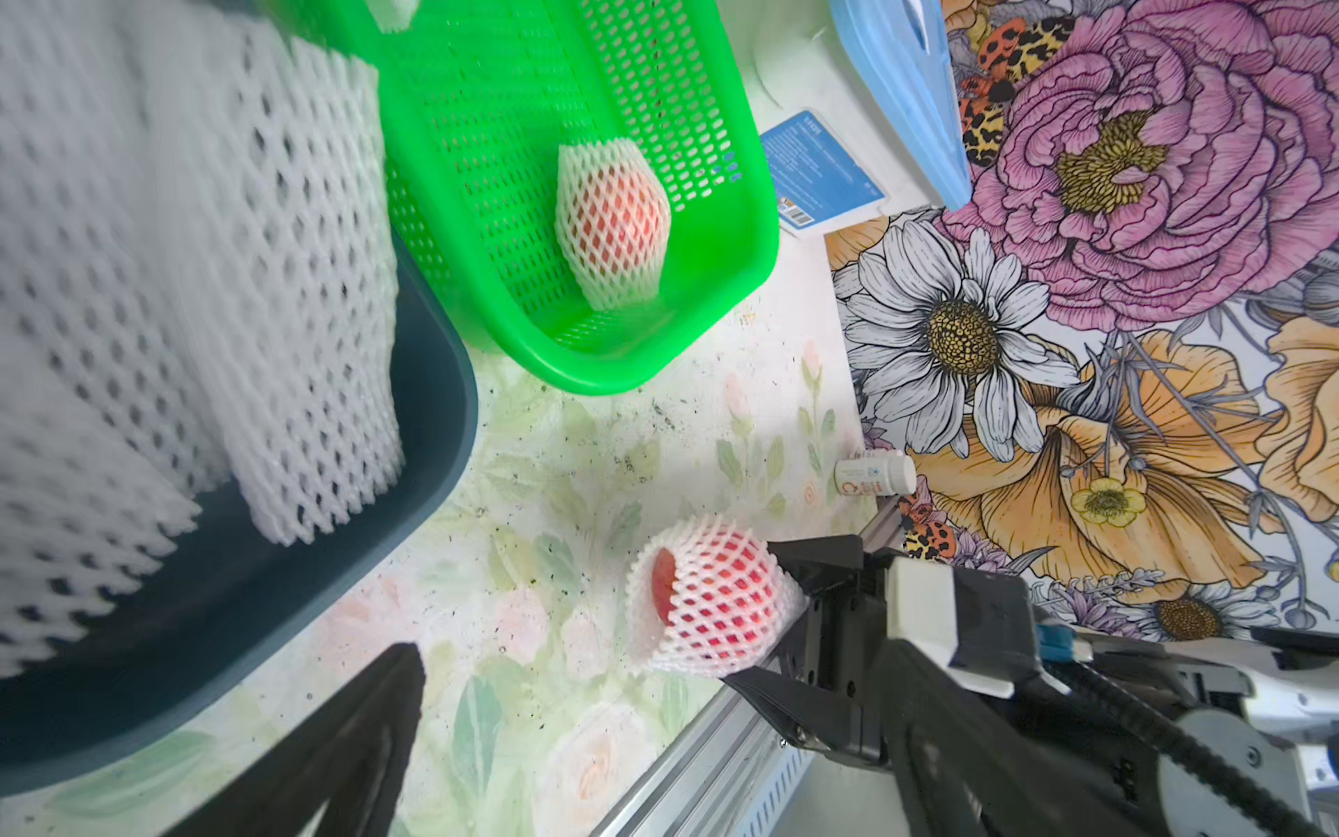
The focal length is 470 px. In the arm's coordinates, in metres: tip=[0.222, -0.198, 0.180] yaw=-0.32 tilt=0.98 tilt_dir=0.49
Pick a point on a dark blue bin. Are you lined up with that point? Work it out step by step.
Dark blue bin: pixel (234, 594)
Where the gripper would land, going straight down: (381, 572)
Error right in the image ≈ -0.051 m
Error up in the image ≈ -0.001 m
Image right, in the arm's axes = (cos(yaw), sin(yaw)) = (cos(-0.32), sin(-0.32)) = (0.949, -0.315)
Image up, in the arm's axes = (-sin(yaw), cos(yaw)) = (0.315, 0.949)
Move = error right · image right + error up · image up = -0.051 · (0.949, -0.315) + (-0.001) · (0.315, 0.949) = (-0.049, 0.015) m
Target = tip + move = (0.222, -0.198) + (-0.049, 0.015) = (0.173, -0.183) m
Distance to move = √((-0.049)² + 0.015²) = 0.051 m
Lined up (within 0.02 m)? 0.051 ≥ 0.02, so no
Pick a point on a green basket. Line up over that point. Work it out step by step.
Green basket: pixel (509, 79)
Where the gripper would land, going straight down: (381, 572)
Error right in the image ≈ 0.053 m
Error up in the image ≈ 0.283 m
Image right, in the arm's axes = (cos(yaw), sin(yaw)) = (cos(-0.32), sin(-0.32)) = (0.949, -0.315)
Image up, in the arm's axes = (-sin(yaw), cos(yaw)) = (0.315, 0.949)
Move = error right · image right + error up · image up = 0.053 · (0.949, -0.315) + 0.283 · (0.315, 0.949) = (0.139, 0.252) m
Target = tip + move = (0.222, -0.198) + (0.139, 0.252) = (0.361, 0.054) m
Distance to move = √(0.139² + 0.252²) = 0.288 m
Lined up before the move (within 0.02 m)? 0.288 ≥ 0.02, so no
